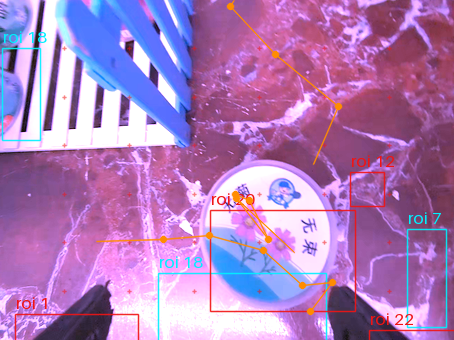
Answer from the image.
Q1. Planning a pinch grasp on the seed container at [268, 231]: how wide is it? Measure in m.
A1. 0.083 meters

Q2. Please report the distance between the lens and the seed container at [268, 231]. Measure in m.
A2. 0.146 meters

